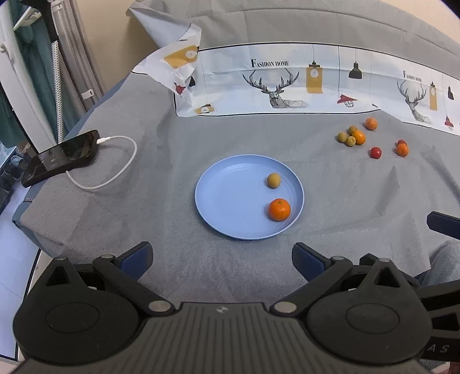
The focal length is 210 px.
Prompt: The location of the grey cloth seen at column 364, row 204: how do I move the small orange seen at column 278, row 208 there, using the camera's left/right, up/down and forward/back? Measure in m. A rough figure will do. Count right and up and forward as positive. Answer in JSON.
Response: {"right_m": 0.19, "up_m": 0.00, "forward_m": 0.01}

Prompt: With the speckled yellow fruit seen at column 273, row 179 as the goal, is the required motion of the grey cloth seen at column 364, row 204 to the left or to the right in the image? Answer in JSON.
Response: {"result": "left"}

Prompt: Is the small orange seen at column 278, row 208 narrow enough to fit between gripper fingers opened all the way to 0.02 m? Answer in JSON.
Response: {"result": false}

